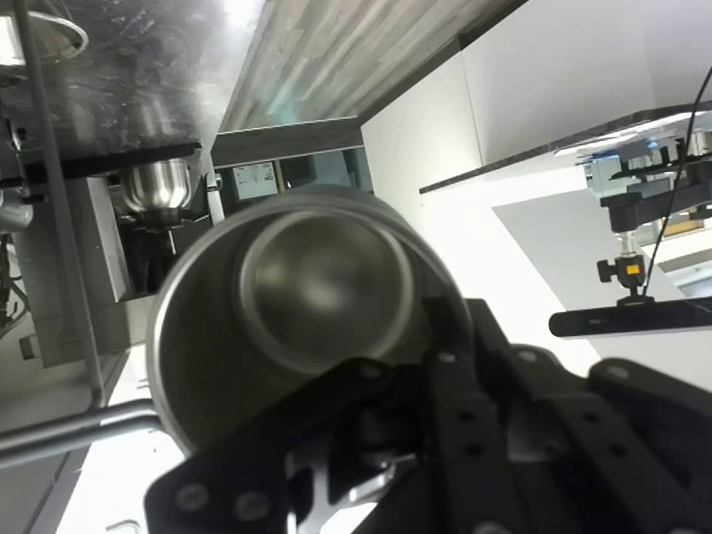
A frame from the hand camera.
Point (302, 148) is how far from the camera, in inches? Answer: It's about 247.9 in away.
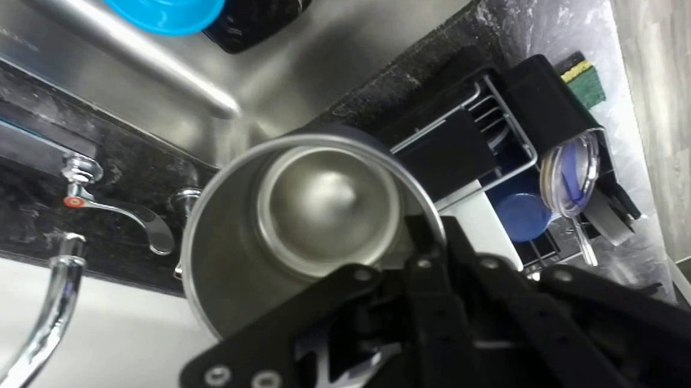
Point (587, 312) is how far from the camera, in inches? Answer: It's about 4.3 in away.
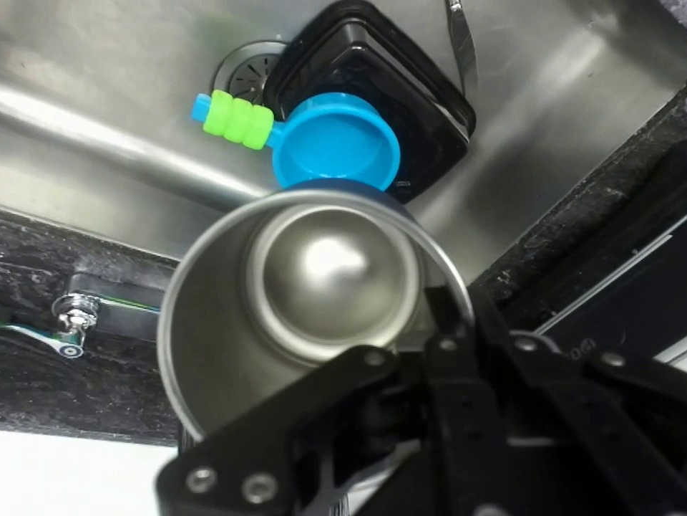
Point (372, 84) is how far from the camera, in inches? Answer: It's about 19.3 in away.
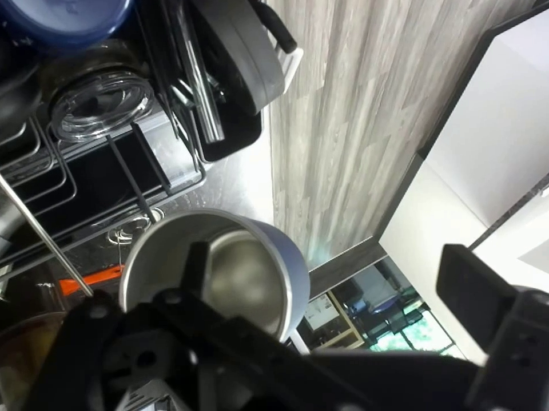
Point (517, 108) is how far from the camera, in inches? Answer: It's about 114.7 in away.
